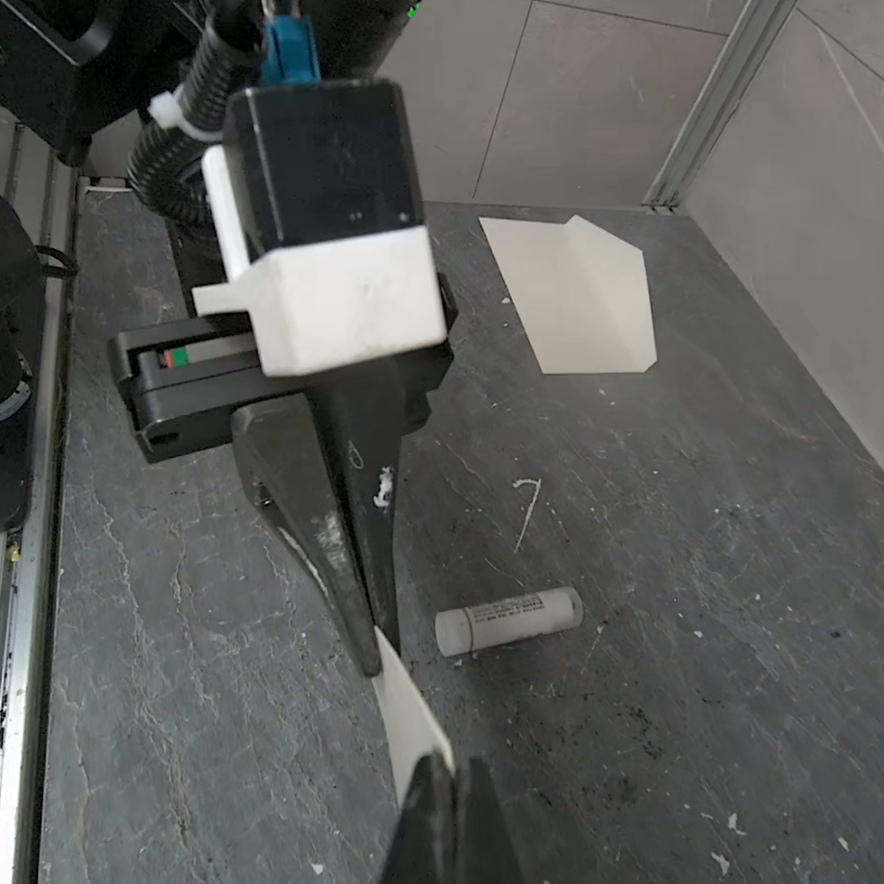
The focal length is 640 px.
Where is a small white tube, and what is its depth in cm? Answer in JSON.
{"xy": [530, 616], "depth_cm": 41.0}
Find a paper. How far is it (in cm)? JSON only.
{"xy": [575, 274], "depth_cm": 69.0}
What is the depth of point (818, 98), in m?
0.70
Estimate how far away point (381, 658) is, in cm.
18.2
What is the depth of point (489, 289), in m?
0.64
